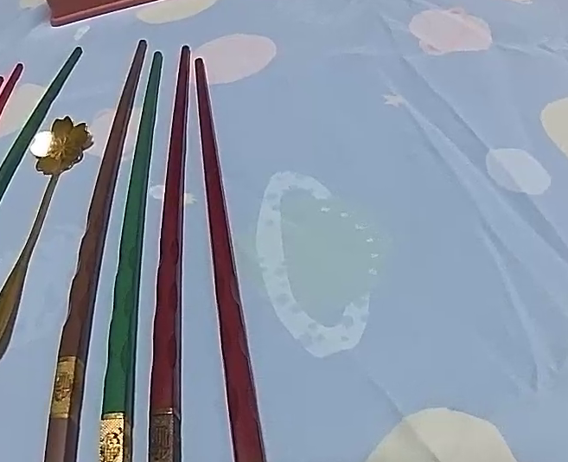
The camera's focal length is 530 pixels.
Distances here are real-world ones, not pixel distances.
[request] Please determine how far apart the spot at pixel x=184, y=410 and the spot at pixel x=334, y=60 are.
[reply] roughly 17.2 centimetres
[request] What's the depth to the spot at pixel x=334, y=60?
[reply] roughly 23.9 centimetres
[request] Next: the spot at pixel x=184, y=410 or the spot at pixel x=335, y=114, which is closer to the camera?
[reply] the spot at pixel x=184, y=410
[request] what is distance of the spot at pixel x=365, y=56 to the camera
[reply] roughly 23.8 centimetres
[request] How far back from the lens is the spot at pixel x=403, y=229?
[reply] roughly 16.6 centimetres
